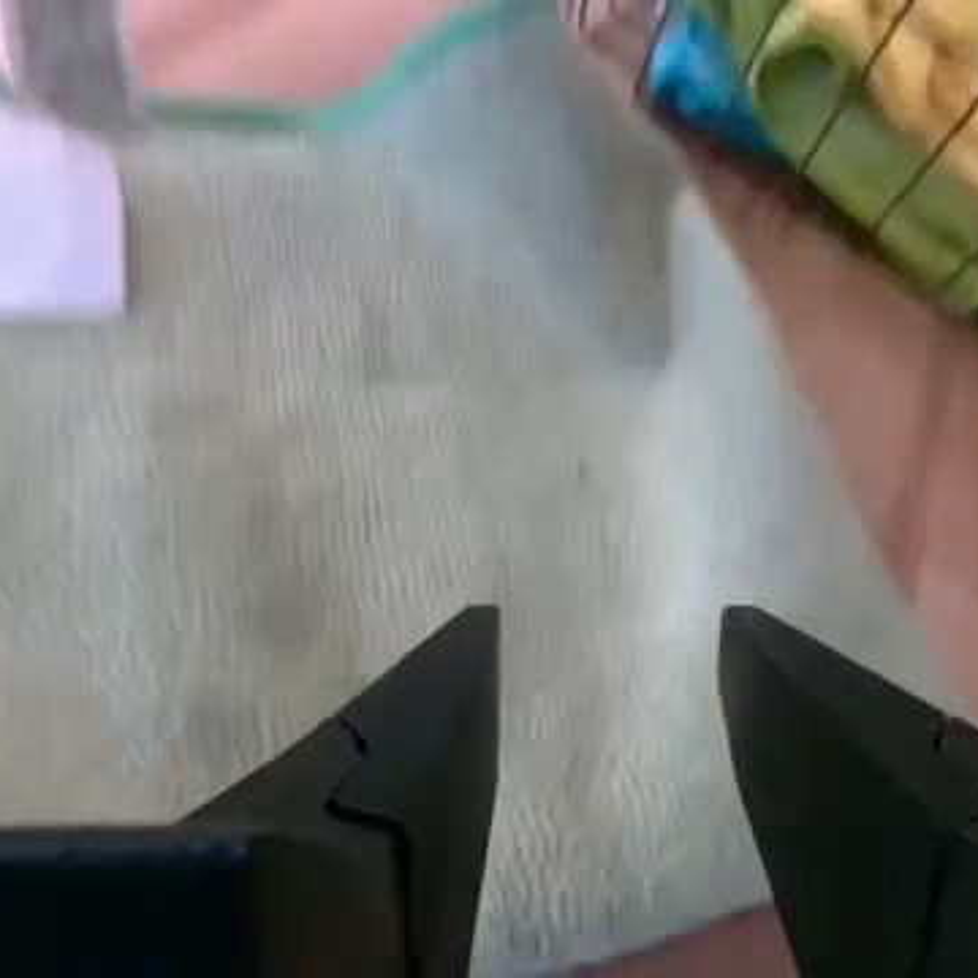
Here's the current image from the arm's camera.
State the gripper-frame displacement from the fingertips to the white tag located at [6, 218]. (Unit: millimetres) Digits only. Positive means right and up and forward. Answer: -119, +48, +88
